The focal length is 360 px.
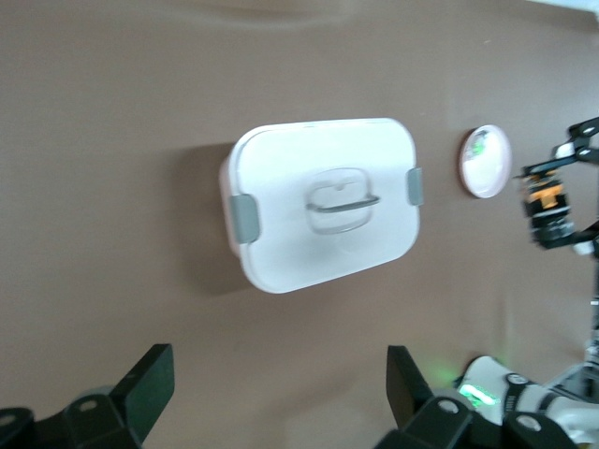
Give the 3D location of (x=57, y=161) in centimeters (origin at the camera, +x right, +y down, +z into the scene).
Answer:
(-34.3, -9.4, 50.3)

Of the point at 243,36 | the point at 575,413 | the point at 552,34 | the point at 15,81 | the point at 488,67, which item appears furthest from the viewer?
the point at 552,34

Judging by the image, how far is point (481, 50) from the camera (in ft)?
2.942

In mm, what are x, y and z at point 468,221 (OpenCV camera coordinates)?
(430, -19, 936)

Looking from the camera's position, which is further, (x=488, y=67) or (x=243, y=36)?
(x=488, y=67)

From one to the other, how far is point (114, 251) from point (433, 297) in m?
0.720

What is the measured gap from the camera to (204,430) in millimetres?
647

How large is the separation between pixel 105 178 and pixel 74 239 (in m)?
0.100

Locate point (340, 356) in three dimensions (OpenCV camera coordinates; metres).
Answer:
(0.081, 0.276, 0.777)

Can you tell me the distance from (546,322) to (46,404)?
133.8 cm

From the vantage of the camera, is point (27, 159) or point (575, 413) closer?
point (27, 159)

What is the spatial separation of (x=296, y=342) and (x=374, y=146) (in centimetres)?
40.7

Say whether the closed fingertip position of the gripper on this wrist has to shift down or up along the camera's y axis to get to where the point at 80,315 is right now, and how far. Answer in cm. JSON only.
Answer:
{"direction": "down", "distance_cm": 6.8}

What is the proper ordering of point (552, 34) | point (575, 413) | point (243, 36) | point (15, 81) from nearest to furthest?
point (15, 81)
point (243, 36)
point (575, 413)
point (552, 34)

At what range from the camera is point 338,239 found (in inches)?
22.01

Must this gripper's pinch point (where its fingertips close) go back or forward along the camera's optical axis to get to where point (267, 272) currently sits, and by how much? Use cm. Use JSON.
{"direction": "forward", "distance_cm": 34.1}

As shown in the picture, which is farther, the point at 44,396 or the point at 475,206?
the point at 475,206

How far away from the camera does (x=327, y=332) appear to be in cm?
75.4

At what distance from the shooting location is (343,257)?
569mm

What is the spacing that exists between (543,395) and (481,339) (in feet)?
0.753

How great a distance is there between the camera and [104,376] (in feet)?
1.835

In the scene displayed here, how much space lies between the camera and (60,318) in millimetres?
524

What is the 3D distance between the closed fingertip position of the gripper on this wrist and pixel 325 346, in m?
0.621

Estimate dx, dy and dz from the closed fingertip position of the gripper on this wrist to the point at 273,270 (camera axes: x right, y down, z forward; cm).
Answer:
(-3.0, -0.3, 34.6)

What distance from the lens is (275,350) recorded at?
2.297 feet

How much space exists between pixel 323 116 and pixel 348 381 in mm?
564

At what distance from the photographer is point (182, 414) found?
24.61 inches
